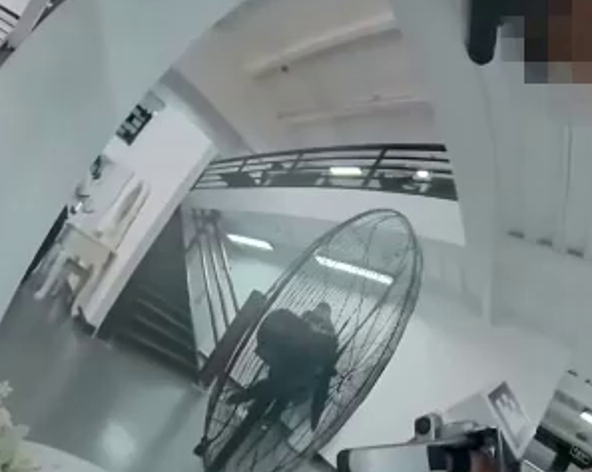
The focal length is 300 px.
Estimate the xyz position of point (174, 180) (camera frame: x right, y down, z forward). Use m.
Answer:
(-1.133, -0.589, 2.858)

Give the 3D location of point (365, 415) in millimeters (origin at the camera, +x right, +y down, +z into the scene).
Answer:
(870, 1873, 2983)

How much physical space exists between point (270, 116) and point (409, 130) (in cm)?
246.1

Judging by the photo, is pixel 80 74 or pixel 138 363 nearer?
pixel 80 74

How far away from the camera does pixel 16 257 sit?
0.359 meters

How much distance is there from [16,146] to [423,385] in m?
3.625

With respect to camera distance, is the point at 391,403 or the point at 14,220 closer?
the point at 14,220

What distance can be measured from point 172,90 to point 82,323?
485.5 cm

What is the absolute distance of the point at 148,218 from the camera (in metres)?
2.653

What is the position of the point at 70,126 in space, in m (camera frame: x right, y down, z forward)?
(-0.343, -0.207, 0.418)

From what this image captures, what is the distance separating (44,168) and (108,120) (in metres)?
0.136

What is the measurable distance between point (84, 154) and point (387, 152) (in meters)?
4.091

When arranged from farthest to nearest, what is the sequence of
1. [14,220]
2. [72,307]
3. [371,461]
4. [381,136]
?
1. [381,136]
2. [72,307]
3. [14,220]
4. [371,461]

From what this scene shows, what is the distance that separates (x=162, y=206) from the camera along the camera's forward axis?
8.721 feet

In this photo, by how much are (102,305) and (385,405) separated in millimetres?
3078

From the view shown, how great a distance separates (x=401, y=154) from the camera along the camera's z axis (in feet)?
13.099

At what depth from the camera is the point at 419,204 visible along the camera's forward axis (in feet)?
10.348

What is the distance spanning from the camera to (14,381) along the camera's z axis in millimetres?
1471

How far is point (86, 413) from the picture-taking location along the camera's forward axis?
5.708 ft

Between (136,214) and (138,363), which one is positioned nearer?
(138,363)

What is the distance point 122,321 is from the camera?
2607 millimetres

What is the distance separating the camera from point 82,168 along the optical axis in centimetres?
43.9

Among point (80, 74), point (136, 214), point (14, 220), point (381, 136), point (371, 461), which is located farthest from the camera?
point (381, 136)
